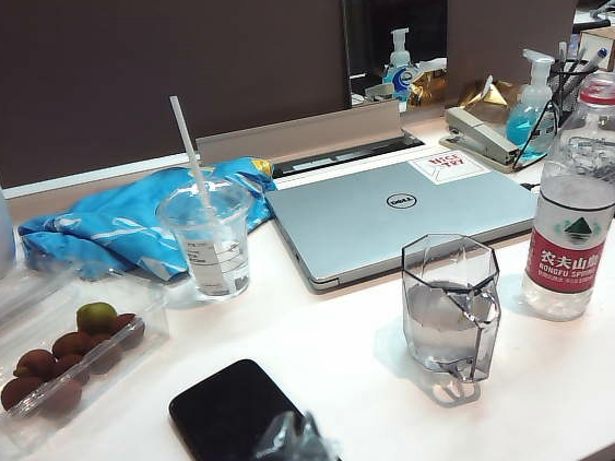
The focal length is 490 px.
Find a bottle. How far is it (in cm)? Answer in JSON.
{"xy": [587, 160], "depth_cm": 40.3}
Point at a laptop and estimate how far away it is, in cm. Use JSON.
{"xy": [346, 225], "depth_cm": 61.3}
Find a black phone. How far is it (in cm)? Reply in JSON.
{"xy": [222, 414], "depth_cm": 40.0}
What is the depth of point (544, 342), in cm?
46.2
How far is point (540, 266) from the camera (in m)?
0.470
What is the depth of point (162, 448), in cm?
39.0
